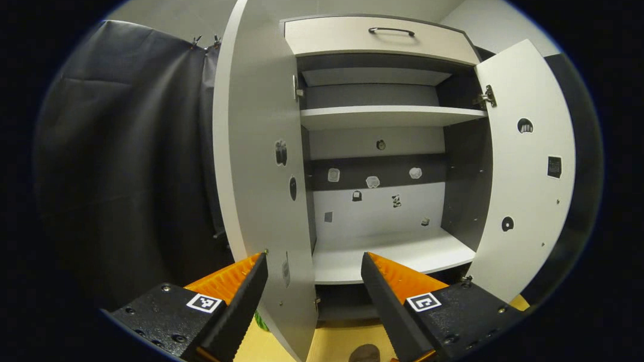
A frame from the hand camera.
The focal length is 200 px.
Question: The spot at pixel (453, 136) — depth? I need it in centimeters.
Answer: 51.9 cm

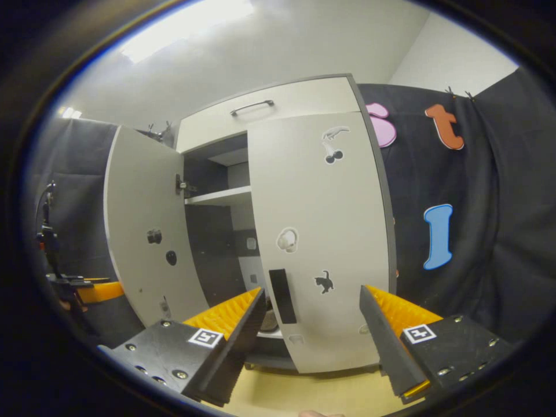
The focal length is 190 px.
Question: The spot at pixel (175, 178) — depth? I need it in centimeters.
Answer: 44.1 cm

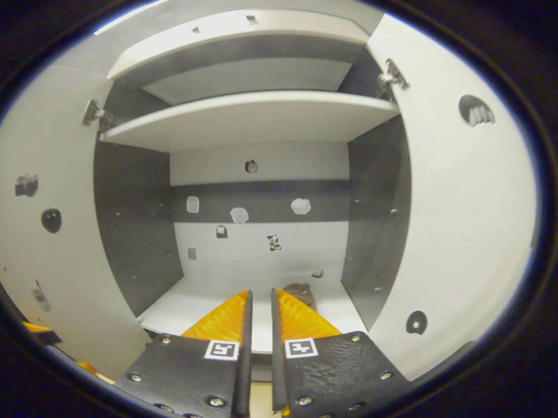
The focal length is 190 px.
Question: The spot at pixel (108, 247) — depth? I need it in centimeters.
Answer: 22.4 cm

